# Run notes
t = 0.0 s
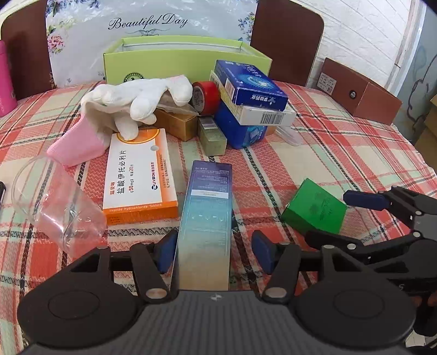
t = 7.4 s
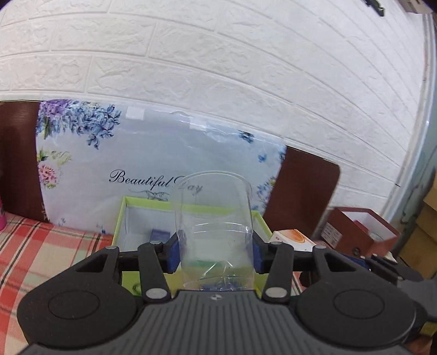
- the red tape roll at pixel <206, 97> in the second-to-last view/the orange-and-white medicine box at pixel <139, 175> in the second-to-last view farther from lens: The red tape roll.
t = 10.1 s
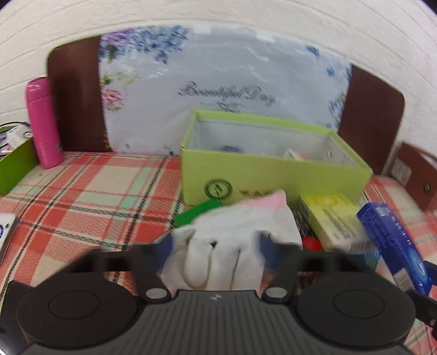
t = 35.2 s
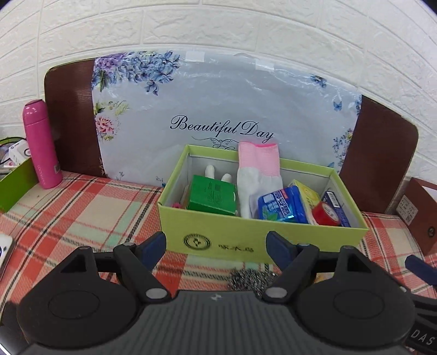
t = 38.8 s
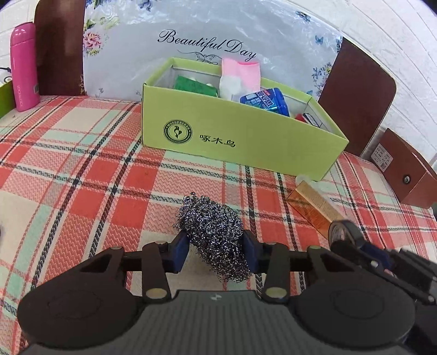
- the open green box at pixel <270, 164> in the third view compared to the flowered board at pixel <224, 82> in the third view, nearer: The open green box.
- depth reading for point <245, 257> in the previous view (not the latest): 26cm.
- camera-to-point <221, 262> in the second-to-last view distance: 27cm.
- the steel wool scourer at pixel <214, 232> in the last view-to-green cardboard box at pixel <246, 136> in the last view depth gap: 11cm.
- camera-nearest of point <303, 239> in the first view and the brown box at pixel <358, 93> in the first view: Point <303, 239> in the first view.
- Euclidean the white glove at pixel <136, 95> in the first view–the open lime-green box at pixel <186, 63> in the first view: 13cm.
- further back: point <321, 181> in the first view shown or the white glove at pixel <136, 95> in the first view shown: Point <321, 181> in the first view shown.
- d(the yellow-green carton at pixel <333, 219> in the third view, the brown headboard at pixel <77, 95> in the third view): 49cm.
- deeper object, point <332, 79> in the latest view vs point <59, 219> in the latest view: Point <332, 79> in the latest view.
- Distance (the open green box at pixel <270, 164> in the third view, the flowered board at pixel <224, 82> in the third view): 19cm.
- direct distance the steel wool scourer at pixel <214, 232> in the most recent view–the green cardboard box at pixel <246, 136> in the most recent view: 15cm.
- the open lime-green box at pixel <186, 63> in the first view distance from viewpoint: 27cm.
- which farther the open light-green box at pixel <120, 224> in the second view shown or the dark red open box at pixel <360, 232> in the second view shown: The dark red open box.
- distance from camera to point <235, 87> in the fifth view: 27cm.
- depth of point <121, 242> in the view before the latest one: 27cm.
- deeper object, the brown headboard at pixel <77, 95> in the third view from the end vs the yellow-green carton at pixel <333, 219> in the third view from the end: The brown headboard.
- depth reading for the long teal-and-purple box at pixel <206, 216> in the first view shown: 15cm.
